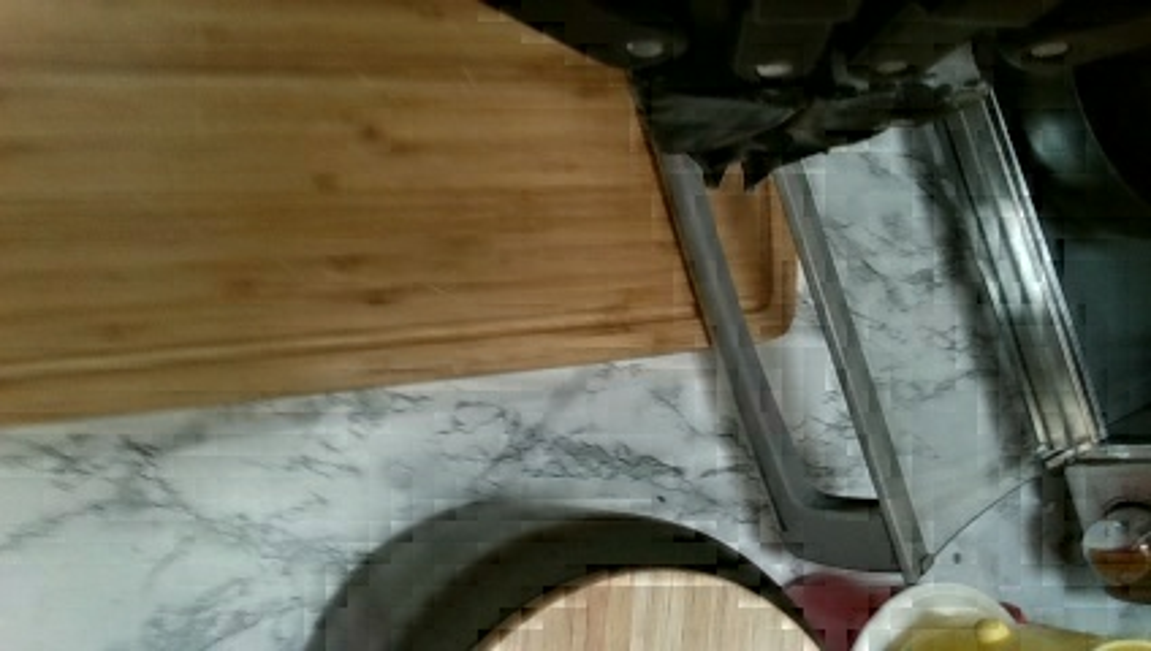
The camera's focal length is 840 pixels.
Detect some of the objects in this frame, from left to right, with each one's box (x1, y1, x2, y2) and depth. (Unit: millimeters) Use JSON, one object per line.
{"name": "wooden cutting board", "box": [0, 0, 795, 423], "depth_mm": 331}
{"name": "round wooden lid", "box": [478, 570, 820, 651], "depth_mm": 221}
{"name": "red object", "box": [785, 572, 1026, 651], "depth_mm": 383}
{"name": "white bowl", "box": [852, 583, 1013, 651], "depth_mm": 348}

